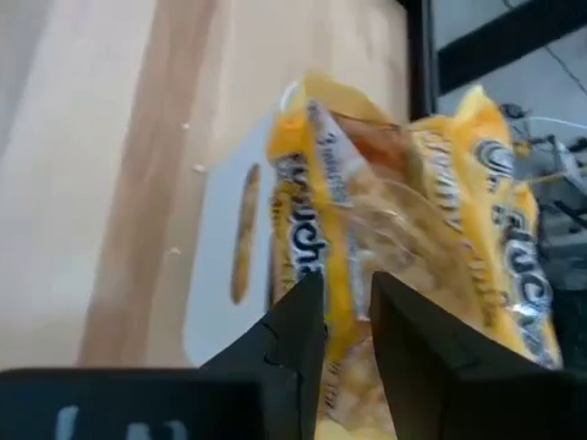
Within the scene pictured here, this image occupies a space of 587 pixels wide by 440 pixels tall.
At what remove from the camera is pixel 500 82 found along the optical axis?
255.1 cm

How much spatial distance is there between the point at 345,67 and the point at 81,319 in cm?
25.1

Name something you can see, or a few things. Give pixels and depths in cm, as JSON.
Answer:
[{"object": "yellow packets", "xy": [318, 245], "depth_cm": 14.9}]

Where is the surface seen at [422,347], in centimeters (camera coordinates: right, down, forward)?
(2.2, 2.2, 6.6)

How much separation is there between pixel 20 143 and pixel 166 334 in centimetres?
10.1

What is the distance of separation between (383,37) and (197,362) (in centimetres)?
31.0

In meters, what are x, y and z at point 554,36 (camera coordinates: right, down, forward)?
(0.671, -0.473, 0.980)

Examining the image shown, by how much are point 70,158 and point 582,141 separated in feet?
12.389

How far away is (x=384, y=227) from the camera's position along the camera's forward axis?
0.491 feet

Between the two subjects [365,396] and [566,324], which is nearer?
[365,396]

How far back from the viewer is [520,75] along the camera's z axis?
9.101 feet

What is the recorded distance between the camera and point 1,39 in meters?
0.170

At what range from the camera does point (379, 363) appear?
0.091 metres

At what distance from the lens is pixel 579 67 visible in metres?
3.427

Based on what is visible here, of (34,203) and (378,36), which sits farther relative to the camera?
(378,36)

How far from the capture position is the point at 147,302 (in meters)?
0.184

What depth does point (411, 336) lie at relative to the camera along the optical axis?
0.071 metres
